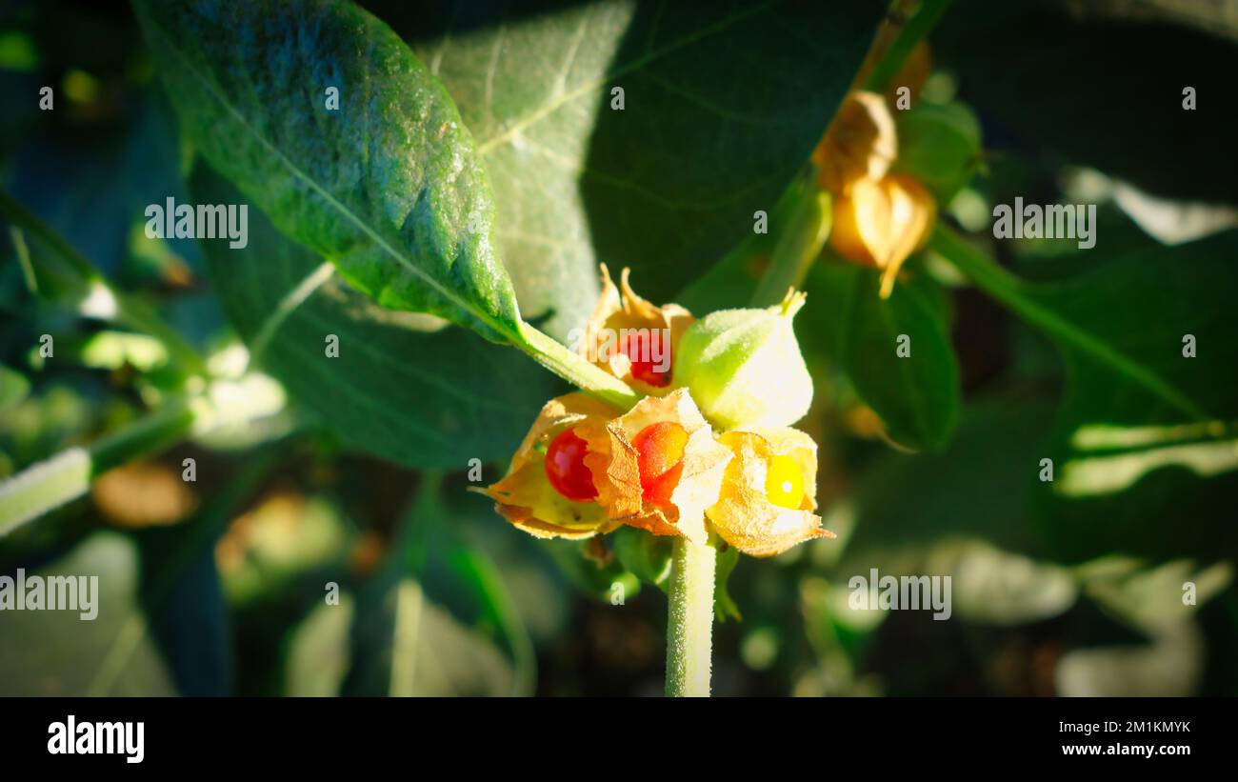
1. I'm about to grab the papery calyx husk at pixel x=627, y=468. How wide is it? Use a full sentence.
Side to side, the width of the papery calyx husk at pixel x=627, y=468 is about 0.011 metres.
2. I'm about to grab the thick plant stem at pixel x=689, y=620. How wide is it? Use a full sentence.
Side to side, the width of the thick plant stem at pixel x=689, y=620 is about 0.004 metres.
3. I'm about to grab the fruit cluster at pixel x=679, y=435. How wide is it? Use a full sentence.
Side to side, the width of the fruit cluster at pixel x=679, y=435 is about 0.029 metres.
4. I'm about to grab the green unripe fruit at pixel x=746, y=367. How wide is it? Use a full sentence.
Side to side, the width of the green unripe fruit at pixel x=746, y=367 is about 0.012 metres.
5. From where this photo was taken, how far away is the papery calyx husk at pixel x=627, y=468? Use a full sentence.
The z-distance from the camera to the papery calyx husk at pixel x=627, y=468 is 0.101 metres.
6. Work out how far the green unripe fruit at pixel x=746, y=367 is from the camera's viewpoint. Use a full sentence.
The estimated depth of the green unripe fruit at pixel x=746, y=367 from the camera is 0.104 metres.
